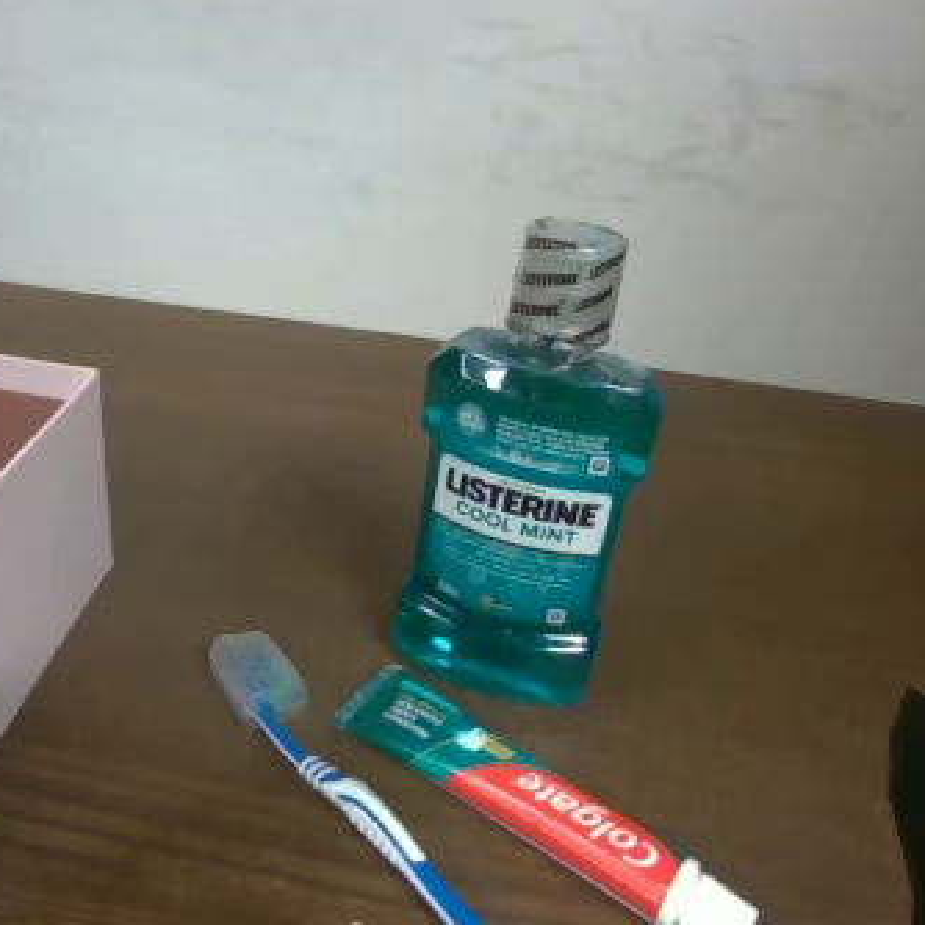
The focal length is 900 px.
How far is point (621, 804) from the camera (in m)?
0.301
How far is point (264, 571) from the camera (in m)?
0.391
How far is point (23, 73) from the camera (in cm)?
57.7
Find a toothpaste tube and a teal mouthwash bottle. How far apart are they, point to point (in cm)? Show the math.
Toothpaste tube: at (502, 782), depth ≈ 28.1 cm
Teal mouthwash bottle: at (541, 416), depth ≈ 27.9 cm
Gap across the image ≈ 11.5 cm
Depth gap = 28.1 - 27.9 = 0.2 cm
Straight-line distance = √(gap across the image² + depth gap²) = √(11.5² + 0.2²) = 11.5 cm
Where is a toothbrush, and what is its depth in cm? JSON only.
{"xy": [250, 666], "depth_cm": 32.8}
